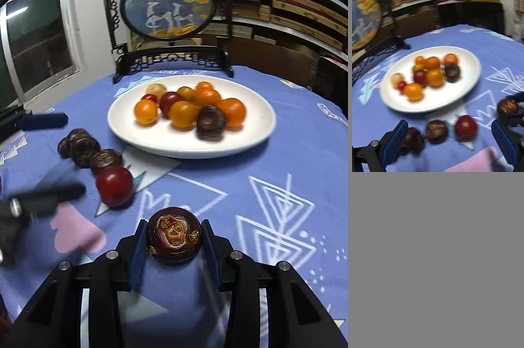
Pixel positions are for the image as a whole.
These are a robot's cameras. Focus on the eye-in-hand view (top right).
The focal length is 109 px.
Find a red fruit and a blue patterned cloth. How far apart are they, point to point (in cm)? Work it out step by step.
Red fruit: pixel (466, 128), depth: about 14.3 cm
Blue patterned cloth: pixel (495, 55), depth: about 31.9 cm
Offset in the image plane: about 21.2 cm
Depth offset = 31.9 - 14.3 = 17.6 cm
Distance = sqrt(offset in the image plane^2 + depth offset^2) = sqrt(21.2^2 + 17.6^2) = 27.6 cm
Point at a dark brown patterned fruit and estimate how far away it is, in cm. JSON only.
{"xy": [507, 106], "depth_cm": 15.0}
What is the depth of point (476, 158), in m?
0.133
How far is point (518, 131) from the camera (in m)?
0.147
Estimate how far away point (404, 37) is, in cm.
102.9
